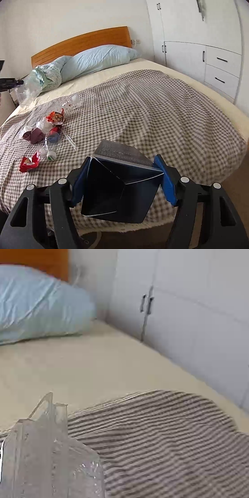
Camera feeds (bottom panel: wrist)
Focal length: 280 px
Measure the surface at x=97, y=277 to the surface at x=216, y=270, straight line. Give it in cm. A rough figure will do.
92 cm

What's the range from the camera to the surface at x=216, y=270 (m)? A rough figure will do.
1.42 m

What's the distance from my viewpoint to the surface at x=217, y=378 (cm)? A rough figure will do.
151 cm

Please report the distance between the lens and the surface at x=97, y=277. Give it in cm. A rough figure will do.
201 cm

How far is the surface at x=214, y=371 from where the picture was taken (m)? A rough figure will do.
1.53 m

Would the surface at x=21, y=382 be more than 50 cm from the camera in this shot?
Yep

